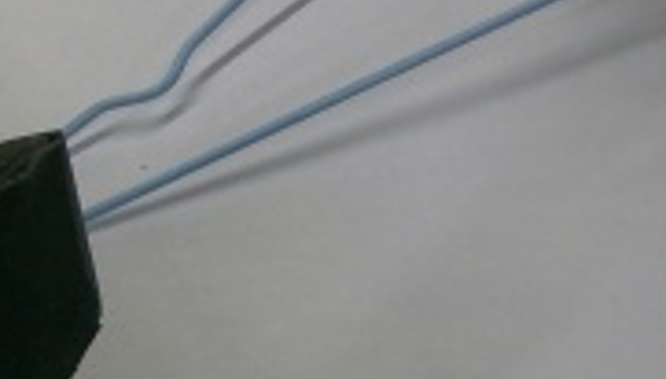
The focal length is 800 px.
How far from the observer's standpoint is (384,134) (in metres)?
0.288

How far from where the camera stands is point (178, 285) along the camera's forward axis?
0.261m

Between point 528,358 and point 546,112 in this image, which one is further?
point 546,112

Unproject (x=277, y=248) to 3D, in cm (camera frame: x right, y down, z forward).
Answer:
(-1.7, 2.0, 26.6)

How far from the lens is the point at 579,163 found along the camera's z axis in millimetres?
274

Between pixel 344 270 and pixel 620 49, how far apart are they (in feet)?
0.464

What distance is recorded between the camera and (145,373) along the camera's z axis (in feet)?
0.804

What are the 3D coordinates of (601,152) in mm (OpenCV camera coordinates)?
(96, -13, 276)

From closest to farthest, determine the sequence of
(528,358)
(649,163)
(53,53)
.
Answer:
1. (528,358)
2. (649,163)
3. (53,53)

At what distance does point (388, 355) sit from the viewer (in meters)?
0.240

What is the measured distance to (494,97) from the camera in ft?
0.963

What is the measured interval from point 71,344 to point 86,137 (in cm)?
22.3

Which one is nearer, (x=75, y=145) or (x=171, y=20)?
(x=75, y=145)

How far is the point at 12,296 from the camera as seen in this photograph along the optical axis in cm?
7.7

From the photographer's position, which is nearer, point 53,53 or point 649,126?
point 649,126

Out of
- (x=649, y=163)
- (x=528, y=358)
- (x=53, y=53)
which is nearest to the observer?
(x=528, y=358)

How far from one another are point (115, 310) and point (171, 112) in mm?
80

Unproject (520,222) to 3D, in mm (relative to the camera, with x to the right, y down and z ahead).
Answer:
(63, 11, 263)

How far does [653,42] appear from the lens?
0.993 feet

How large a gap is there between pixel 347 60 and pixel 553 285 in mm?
119

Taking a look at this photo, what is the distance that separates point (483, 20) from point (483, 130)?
5.6 centimetres

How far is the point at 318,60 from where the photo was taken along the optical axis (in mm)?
311

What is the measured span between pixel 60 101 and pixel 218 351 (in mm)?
121
